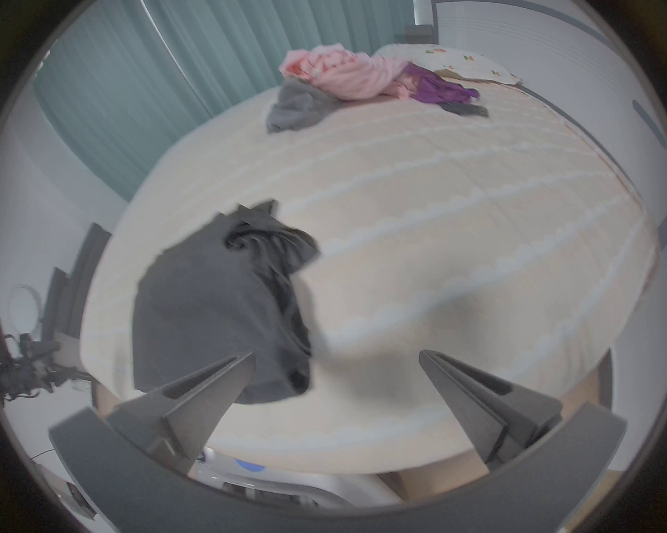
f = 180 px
Question: distance from point <414, 119> to point <397, 261>?
(1) 0.29 m
(2) 0.41 m
(3) 0.14 m
(4) 0.20 m
Answer: (1) 0.29 m

Question: distance from point <233, 201> to point <470, 267>?
(1) 0.66 m
(2) 0.31 m
(3) 0.15 m
Answer: (2) 0.31 m

Question: distance from point <332, 174> to point <364, 333>?
(1) 0.19 m
(2) 0.09 m
(3) 0.06 m
(4) 0.13 m
Answer: (1) 0.19 m

Question: Quick one: depth of point <470, 267>?
(1) 0.25 m
(2) 0.13 m
(3) 0.48 m
Answer: (2) 0.13 m

Question: Along the viewing direction, how far away is point <319, 234>?
(1) 0.08 m
(2) 0.39 m
(3) 0.18 m
Answer: (3) 0.18 m

Question: From the camera's point of view, is point <332, 174> more than 0.4 m away?
(1) No
(2) Yes
Answer: (1) No

Question: What's the range from the camera to point <233, 201>?
(1) 0.17 m
(2) 0.12 m
(3) 0.36 m
(4) 0.25 m
Answer: (4) 0.25 m

Question: Which is the far one, point <414, 119> or point <397, 261>?
(1) point <414, 119>
(2) point <397, 261>
Answer: (1) point <414, 119>

